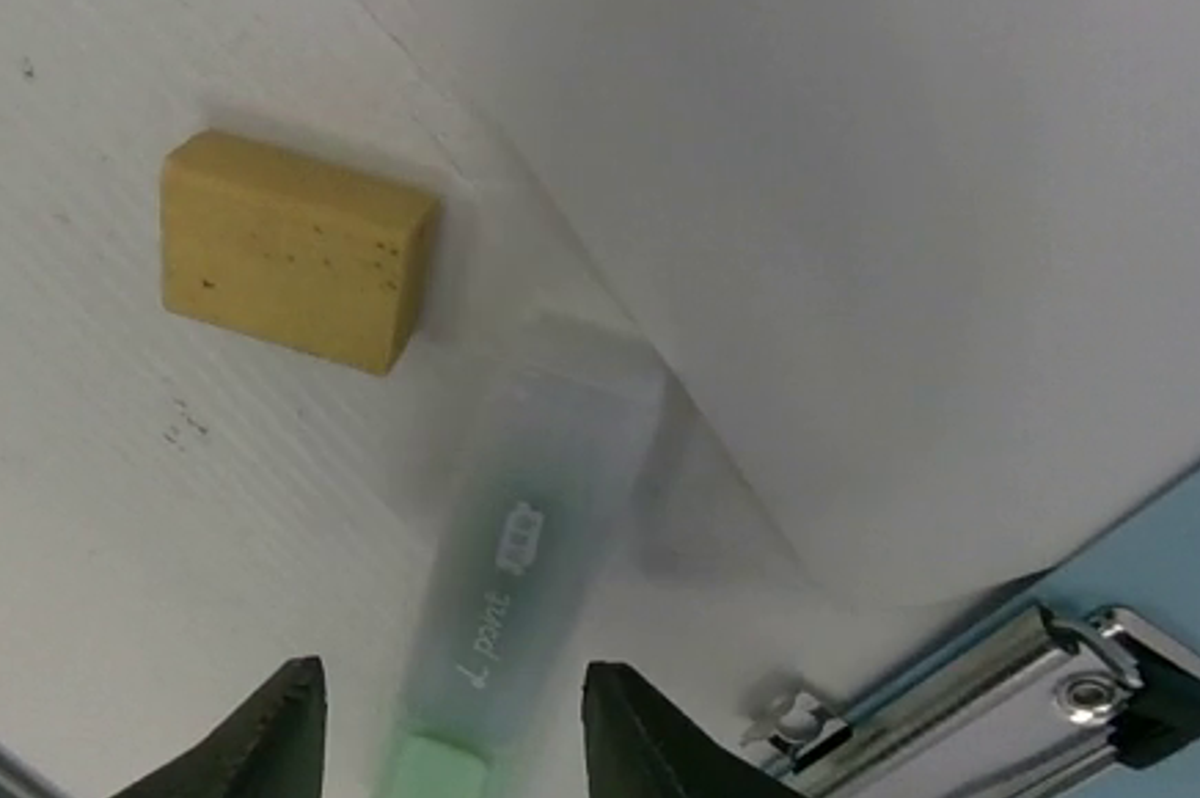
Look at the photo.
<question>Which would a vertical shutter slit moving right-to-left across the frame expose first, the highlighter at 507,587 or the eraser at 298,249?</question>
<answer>the highlighter</answer>
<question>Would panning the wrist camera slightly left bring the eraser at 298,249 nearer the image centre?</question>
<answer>yes</answer>
